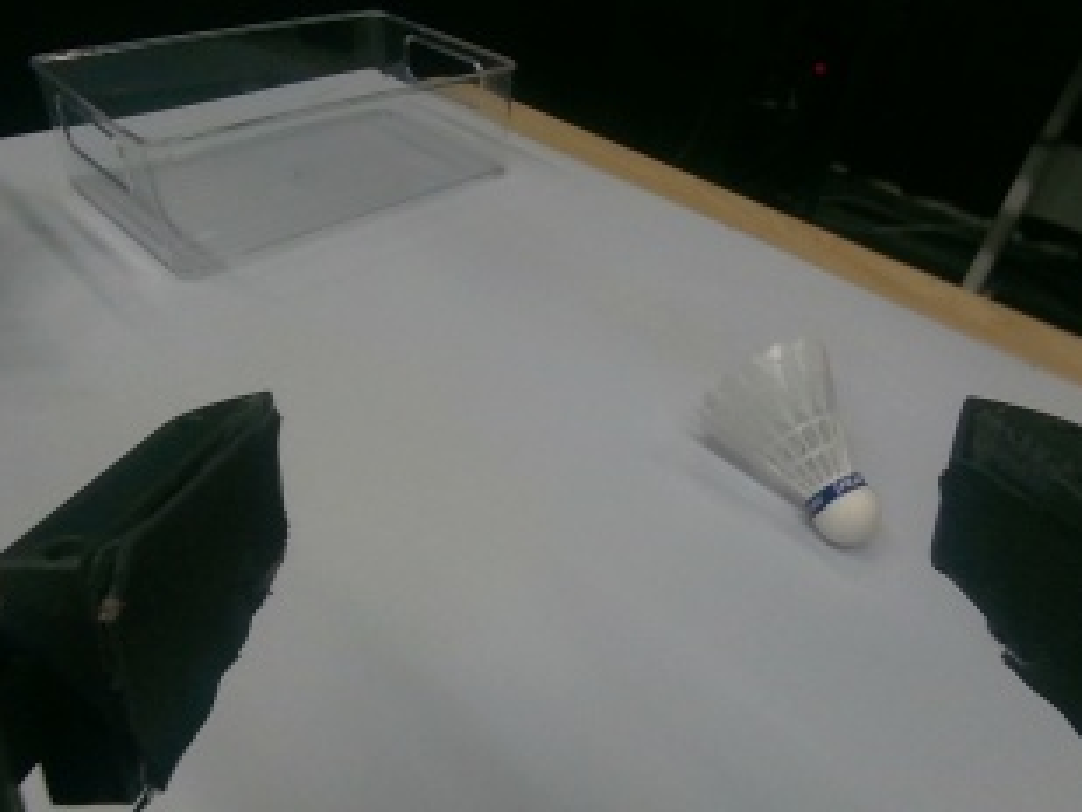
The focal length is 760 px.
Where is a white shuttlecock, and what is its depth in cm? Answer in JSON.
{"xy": [772, 428], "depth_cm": 30.9}
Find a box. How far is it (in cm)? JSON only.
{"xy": [250, 134], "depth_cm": 40.0}
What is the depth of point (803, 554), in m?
0.30
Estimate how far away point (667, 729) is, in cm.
24.1
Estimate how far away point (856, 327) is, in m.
0.44
